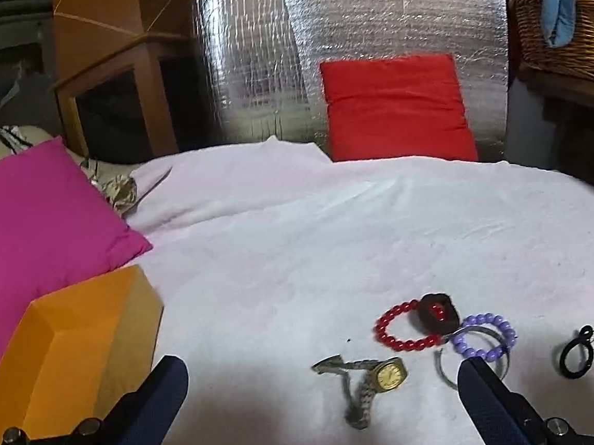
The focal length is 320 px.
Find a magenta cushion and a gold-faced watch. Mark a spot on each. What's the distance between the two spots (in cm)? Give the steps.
Magenta cushion: pixel (69, 231), depth: about 40.4 cm
Gold-faced watch: pixel (382, 376), depth: about 23.3 cm
Difference in the image plane: about 48.8 cm
Depth difference = 40.4 - 23.3 = 17.1 cm
Distance = sqrt(difference in the image plane^2 + depth difference^2) = sqrt(48.8^2 + 17.1^2) = 51.7 cm
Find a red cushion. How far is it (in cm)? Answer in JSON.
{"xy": [394, 107], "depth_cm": 76.5}
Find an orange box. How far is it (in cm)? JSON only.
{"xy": [80, 348], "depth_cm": 29.9}
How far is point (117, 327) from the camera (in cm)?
23.2
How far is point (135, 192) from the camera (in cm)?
55.8
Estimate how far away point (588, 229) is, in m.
0.38
